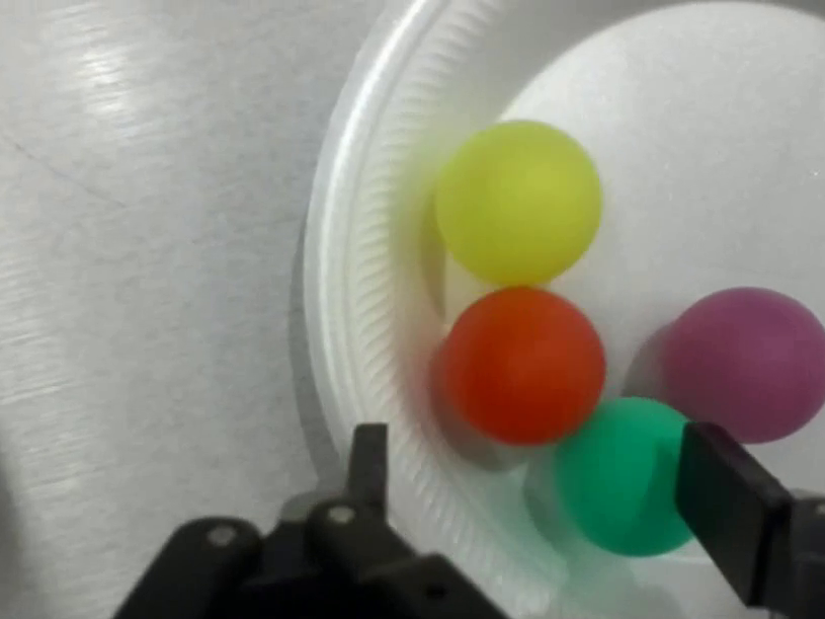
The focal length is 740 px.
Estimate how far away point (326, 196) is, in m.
0.174
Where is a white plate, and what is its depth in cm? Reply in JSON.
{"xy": [814, 152], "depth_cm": 20.1}
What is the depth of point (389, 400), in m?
0.182
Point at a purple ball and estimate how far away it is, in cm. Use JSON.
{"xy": [750, 366], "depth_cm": 16.6}
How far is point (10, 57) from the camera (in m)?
0.190
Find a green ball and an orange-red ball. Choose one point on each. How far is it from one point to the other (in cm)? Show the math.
Green ball: pixel (620, 477), depth ≈ 16.7 cm
Orange-red ball: pixel (525, 368), depth ≈ 16.5 cm
Offset across the image ≈ 3.3 cm
Depth offset = 16.7 - 16.5 = 0.2 cm
Straight-line distance = √(offset across the image² + depth offset²) = √(3.3² + 0.2²) = 3.3 cm
